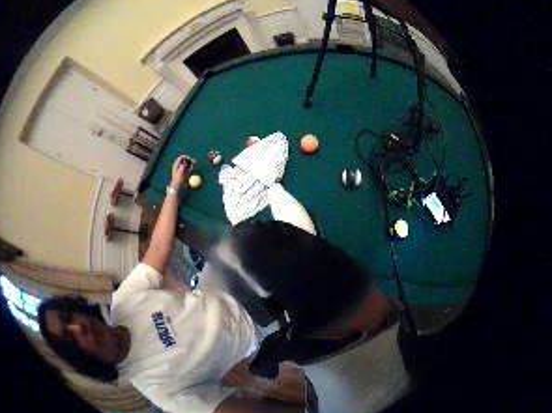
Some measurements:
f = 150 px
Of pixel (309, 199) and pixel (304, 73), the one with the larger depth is pixel (304, 73).
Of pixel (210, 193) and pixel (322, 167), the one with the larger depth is pixel (210, 193).
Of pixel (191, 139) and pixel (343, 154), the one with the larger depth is pixel (191, 139).
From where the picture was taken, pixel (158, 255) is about 44.2 cm away.
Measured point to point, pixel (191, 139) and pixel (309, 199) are 70.3 cm apart.
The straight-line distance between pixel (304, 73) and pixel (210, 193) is 70.9 cm.
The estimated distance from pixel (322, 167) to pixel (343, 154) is 7.8 cm.
